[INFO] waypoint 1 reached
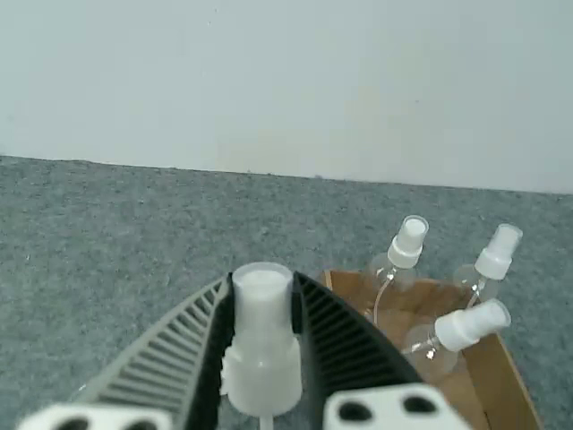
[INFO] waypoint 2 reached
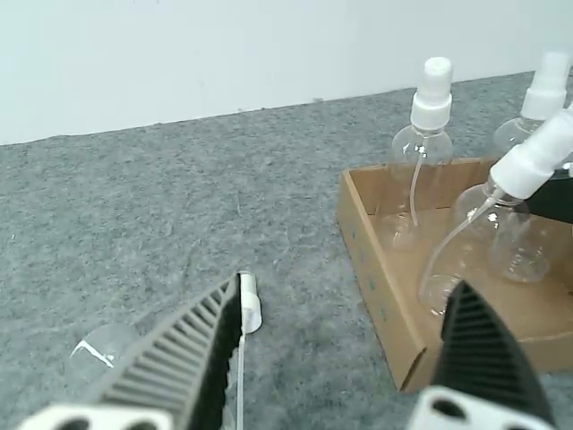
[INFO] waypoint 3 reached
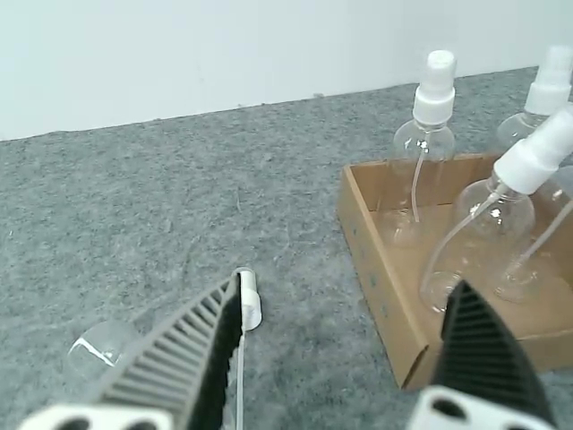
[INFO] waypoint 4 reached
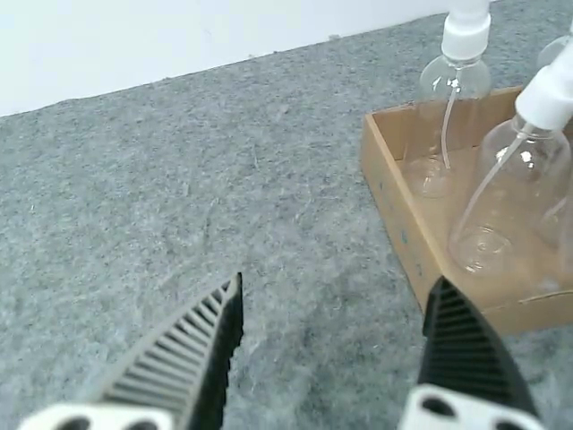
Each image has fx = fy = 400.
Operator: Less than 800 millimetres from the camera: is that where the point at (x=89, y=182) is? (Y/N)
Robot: Y
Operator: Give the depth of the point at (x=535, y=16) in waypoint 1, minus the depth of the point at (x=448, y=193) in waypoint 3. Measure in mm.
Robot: 135 millimetres
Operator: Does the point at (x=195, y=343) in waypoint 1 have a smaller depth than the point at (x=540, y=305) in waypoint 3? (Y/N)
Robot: Y
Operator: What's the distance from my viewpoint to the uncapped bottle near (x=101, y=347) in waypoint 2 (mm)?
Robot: 264 millimetres
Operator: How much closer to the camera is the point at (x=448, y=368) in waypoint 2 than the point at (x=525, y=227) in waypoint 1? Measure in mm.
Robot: 517 millimetres
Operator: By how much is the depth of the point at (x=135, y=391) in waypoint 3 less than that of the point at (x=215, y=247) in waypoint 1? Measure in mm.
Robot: 357 millimetres
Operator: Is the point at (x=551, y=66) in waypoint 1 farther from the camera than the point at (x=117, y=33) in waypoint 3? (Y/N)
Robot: Y
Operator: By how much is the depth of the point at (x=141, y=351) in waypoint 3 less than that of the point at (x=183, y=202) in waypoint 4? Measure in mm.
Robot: 238 millimetres
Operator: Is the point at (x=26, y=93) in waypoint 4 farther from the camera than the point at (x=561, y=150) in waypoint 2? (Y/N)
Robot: Y
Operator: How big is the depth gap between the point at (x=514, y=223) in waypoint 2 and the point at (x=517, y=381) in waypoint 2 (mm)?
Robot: 139 millimetres
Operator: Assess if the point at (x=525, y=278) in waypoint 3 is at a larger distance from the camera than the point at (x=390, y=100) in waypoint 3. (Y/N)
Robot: N
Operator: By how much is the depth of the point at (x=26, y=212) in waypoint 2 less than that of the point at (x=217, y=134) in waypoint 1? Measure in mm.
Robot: 158 millimetres
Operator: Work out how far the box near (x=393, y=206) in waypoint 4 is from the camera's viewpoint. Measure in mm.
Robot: 259 millimetres
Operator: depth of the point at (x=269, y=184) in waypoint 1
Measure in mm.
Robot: 546 millimetres
